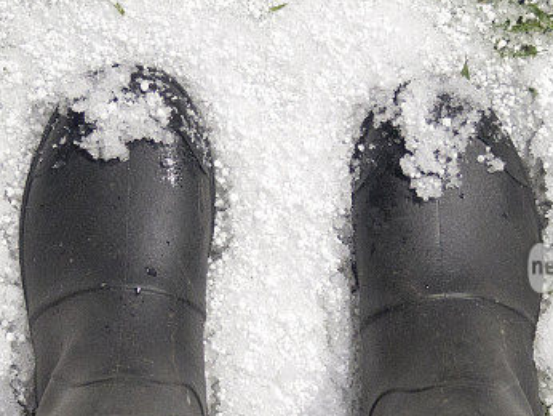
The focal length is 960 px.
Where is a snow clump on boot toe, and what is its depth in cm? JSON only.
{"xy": [437, 130], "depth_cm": 52.5}
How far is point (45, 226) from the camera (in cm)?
52.2
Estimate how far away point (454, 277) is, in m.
0.515
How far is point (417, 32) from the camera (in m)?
0.535
